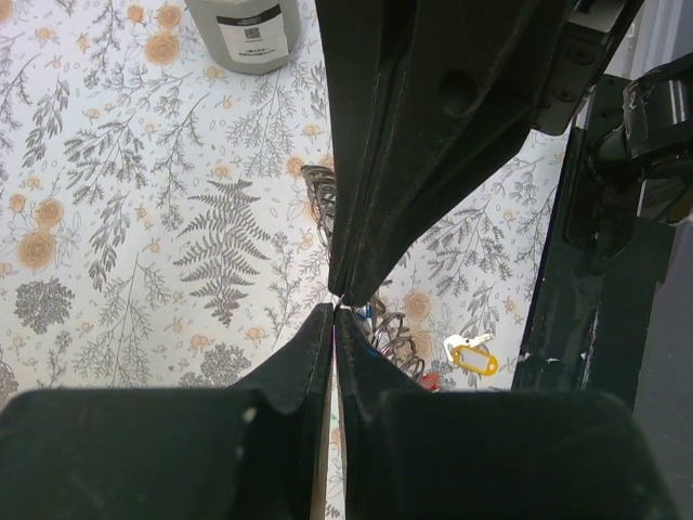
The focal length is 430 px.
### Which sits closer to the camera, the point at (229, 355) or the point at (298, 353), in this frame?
the point at (298, 353)

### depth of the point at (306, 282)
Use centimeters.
~44.7 cm

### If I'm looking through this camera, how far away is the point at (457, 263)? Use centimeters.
~45.0 cm

